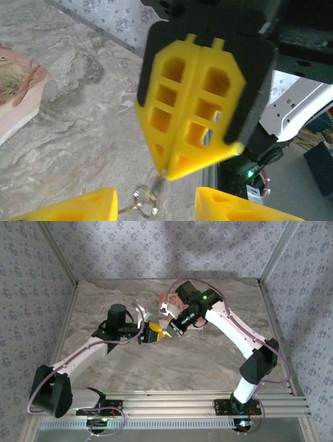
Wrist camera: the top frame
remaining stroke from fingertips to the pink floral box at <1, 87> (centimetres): 18.9
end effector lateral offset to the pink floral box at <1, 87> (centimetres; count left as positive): 18.8
